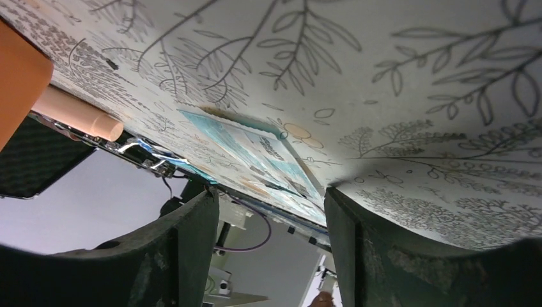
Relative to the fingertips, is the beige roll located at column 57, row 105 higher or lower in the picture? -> Higher
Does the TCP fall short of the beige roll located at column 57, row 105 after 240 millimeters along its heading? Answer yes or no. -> No
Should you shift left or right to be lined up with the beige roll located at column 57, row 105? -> Left
